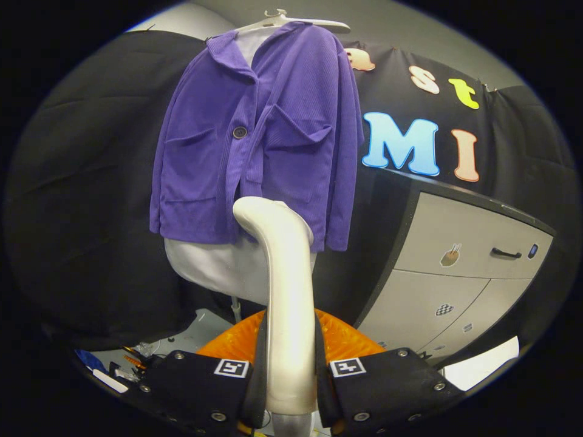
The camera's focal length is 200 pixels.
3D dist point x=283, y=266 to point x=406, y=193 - 23 centimeters
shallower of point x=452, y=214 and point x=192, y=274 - Point x=452, y=214
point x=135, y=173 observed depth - 66 centimeters
